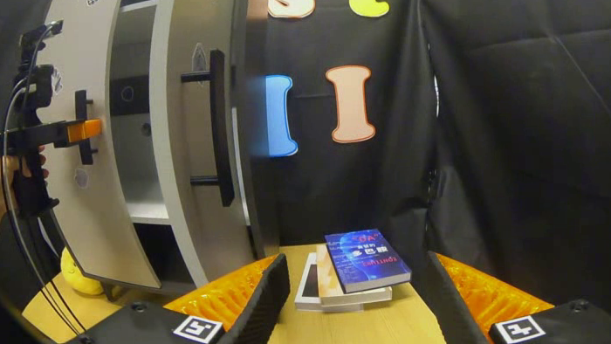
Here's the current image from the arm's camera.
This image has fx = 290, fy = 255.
The camera is separated from point x=332, y=98 by 89 cm.
The camera sees point x=291, y=163 at a depth of 93 cm.
A straight line from point x=250, y=184 to point x=332, y=98 would be 58 cm long.
In this photo, of point x=250, y=184 and point x=272, y=94, the more distant one is point x=272, y=94.
Measured from the camera, point x=235, y=330 is 8 cm away.
From the viewpoint of this photo, point x=566, y=48 is 30 cm away.
